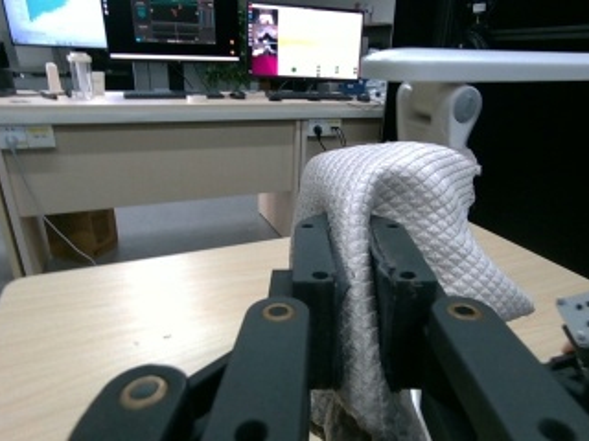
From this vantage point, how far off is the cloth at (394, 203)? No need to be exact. 11 centimeters
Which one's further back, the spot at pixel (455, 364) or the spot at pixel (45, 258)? The spot at pixel (45, 258)
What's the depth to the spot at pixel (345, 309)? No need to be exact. 9 centimeters
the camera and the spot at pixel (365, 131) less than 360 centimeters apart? Yes
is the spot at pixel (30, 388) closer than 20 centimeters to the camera No
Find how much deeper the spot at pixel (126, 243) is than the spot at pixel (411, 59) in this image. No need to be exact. 203 centimeters
